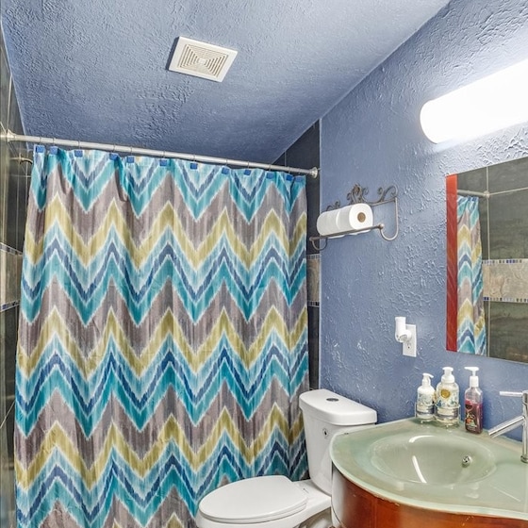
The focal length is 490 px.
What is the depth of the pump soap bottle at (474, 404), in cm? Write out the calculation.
Edges: (473, 366), (473, 433)
Actual size ≈ 20.4 cm
Size in the image = 433 − 366 = 67 px
Distance from the camera = focal length × actual size ÷ size in the image = 490 × 20.4 ÷ 67 = 149.2 cm
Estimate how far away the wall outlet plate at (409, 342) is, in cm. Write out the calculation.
Edges: (409, 323), (409, 357)
Actual size ≈ 12.5 cm
Size in the image = 357 − 323 = 34 px
Distance from the camera = focal length × actual size ÷ size in the image = 490 × 12.5 ÷ 34 = 180.1 cm
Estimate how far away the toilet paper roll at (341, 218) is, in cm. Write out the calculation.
Edges: (316, 224), (373, 215)
Actual size ≈ 24.4 cm
Size in the image = √((373 − 316)² + (224 − 215)²) = 58 px
Distance from the camera = focal length × actual size ÷ size in the image = 490 × 24.4 ÷ 58 = 206.1 cm
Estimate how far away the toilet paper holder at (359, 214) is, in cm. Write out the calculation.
Edges: (309, 237), (399, 226)
Actual size ≈ 38.4 cm
Size in the image = √((399 − 309)² + (237 − 226)²) = 91 px
Distance from the camera = focal length × actual size ÷ size in the image = 490 × 38.4 ÷ 91 = 206.8 cm
